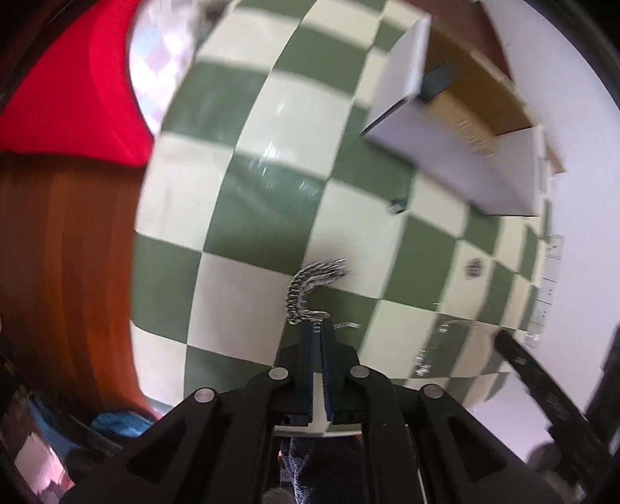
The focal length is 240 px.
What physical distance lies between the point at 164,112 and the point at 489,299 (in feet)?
1.313

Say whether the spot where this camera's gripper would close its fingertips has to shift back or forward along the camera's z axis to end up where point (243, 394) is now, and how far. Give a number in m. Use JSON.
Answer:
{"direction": "back", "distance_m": 0.068}

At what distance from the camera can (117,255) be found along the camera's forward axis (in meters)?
0.511

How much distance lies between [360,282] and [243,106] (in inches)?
6.78

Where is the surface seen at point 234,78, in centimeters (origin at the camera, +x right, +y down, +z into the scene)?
(-6.4, -15.2, 14.4)

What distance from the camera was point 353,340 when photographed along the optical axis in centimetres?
19.8

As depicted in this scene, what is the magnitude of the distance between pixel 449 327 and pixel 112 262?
78.6 cm

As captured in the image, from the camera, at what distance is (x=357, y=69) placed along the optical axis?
166 millimetres

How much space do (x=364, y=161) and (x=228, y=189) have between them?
4.31 inches

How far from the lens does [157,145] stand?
0.456 feet

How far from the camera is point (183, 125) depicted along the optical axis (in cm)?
14.2

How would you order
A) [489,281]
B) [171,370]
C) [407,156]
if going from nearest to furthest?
[171,370]
[407,156]
[489,281]

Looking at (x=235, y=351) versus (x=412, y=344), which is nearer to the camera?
(x=235, y=351)

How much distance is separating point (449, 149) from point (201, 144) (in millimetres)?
188

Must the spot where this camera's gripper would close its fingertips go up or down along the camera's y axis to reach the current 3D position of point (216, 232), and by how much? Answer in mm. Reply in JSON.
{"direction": "up", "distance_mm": 57}

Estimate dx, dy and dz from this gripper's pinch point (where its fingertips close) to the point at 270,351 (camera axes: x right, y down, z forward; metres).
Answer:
(-0.034, 0.037, 0.052)

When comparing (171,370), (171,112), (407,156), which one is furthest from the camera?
(407,156)

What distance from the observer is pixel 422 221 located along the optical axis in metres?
0.200

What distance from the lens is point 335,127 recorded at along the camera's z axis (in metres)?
0.170

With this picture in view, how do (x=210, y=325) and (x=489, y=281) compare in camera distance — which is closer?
(x=210, y=325)

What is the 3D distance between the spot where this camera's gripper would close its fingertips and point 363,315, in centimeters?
8.1

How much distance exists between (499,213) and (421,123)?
15.6 centimetres

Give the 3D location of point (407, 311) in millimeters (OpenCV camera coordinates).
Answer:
(90, 45, 208)

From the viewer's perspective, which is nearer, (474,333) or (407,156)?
(407,156)

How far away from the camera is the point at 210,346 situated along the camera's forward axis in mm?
170

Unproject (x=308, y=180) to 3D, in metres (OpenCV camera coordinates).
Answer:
(-0.002, -0.062, 0.172)

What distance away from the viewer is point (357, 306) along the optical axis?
0.638 feet
